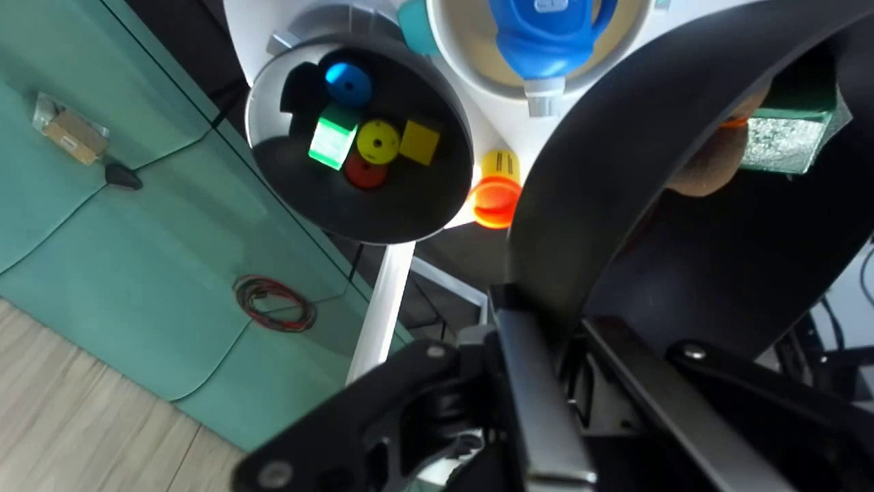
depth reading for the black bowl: 0.122 m
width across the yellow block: 0.028 m
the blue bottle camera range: 0.268 m
